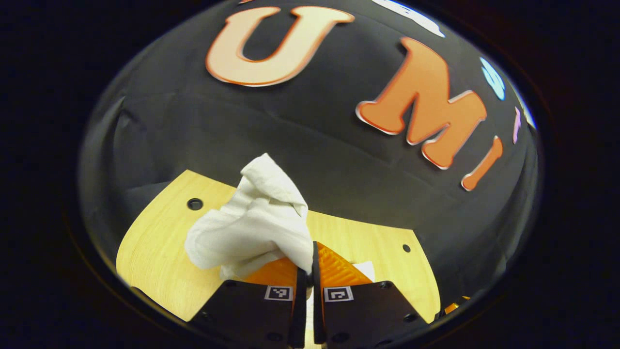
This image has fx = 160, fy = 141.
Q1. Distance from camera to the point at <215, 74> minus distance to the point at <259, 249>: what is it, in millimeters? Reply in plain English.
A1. The additional distance from the camera to the point at <215, 74>, beyond the point at <259, 249>, is 135 millimetres.

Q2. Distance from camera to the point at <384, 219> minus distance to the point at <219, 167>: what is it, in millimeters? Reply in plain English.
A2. The additional distance from the camera to the point at <384, 219>, beyond the point at <219, 167>, is 142 millimetres.

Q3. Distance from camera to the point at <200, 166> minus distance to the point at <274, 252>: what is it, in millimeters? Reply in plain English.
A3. The additional distance from the camera to the point at <200, 166>, beyond the point at <274, 252>, is 362 millimetres.

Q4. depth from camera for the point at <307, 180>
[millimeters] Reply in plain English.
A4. The point at <307, 180> lies at roughly 485 millimetres from the camera.

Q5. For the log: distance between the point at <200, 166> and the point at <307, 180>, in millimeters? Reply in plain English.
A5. The distance from the point at <200, 166> to the point at <307, 180> is 406 millimetres.

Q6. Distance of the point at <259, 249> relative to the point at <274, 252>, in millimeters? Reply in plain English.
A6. A straight line from the point at <274, 252> to the point at <259, 249> would be 13 millimetres long.

